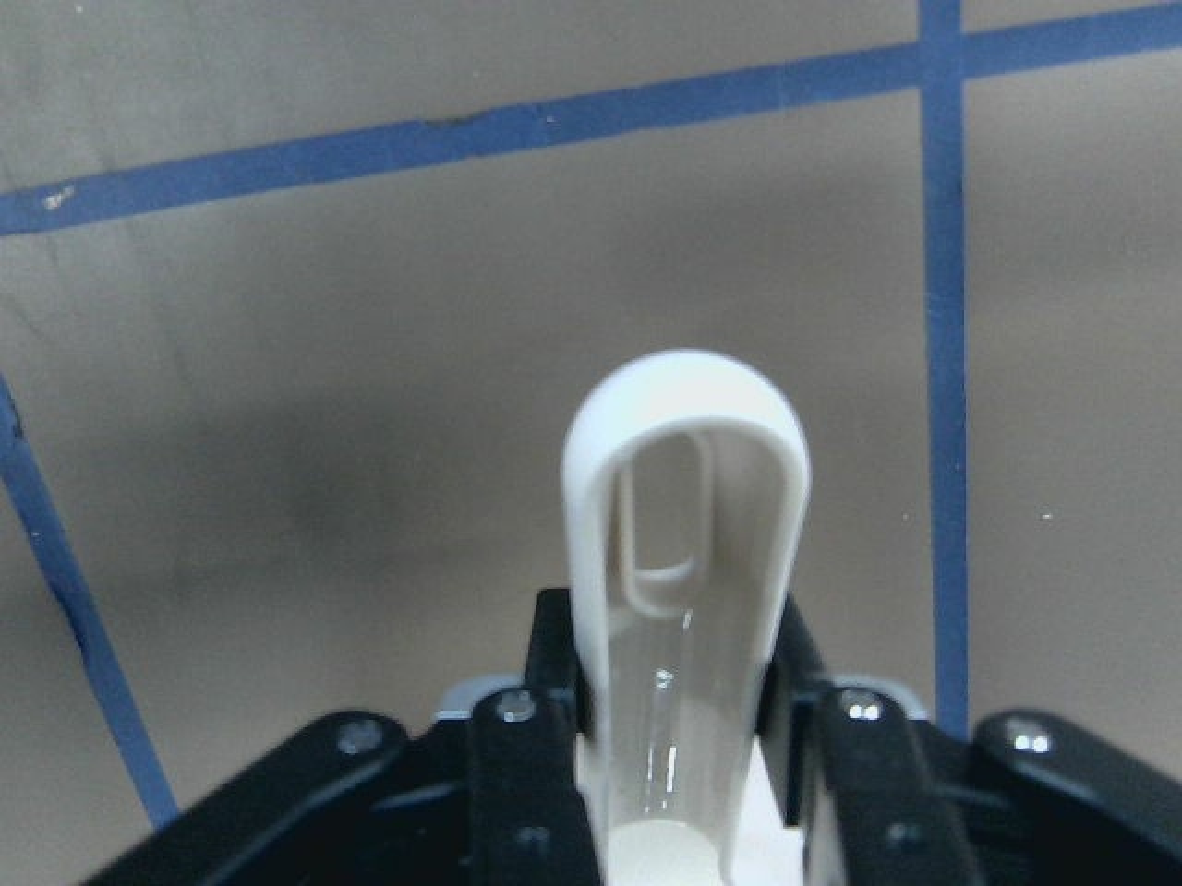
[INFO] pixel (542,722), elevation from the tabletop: 12.0 cm.
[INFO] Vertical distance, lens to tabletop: 20.9 cm.
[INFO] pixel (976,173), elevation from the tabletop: 0.0 cm.
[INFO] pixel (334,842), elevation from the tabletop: 13.1 cm.
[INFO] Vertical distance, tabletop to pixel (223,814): 13.5 cm.
